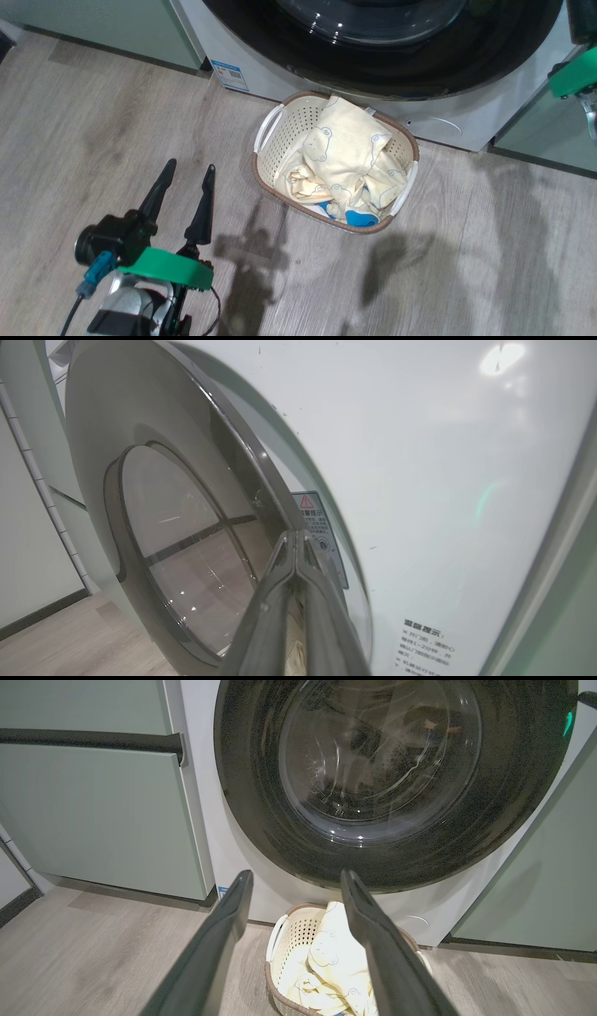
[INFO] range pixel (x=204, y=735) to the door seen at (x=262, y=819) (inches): 7
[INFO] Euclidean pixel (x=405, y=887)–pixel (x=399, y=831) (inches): 4
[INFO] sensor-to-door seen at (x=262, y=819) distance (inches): 16
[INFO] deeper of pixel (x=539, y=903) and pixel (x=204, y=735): pixel (x=539, y=903)
